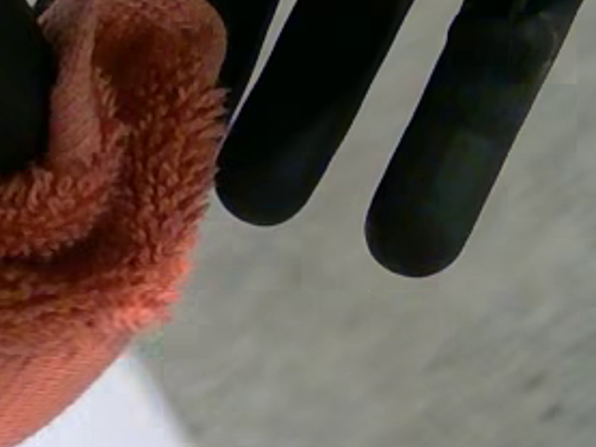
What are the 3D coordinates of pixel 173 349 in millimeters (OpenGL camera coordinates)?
(-81, -81, -543)

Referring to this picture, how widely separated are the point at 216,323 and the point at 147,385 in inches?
2.37

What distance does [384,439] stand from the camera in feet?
1.802

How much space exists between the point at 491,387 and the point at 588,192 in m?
0.130

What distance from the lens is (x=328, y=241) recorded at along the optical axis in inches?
20.94

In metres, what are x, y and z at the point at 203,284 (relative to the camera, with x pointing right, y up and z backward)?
(-0.061, -0.039, -0.536)

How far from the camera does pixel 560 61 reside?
1.689ft

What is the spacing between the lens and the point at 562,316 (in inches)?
21.11

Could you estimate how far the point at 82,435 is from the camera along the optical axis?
0.405 m

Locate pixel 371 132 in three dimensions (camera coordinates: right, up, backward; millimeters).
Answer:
(41, 54, -522)

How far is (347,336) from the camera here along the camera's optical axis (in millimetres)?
540

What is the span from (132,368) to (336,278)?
14.0 centimetres

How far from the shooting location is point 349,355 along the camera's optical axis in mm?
542

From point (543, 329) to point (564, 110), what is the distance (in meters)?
0.130

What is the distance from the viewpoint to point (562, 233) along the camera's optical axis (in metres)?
0.529

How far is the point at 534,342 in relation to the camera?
53.9cm
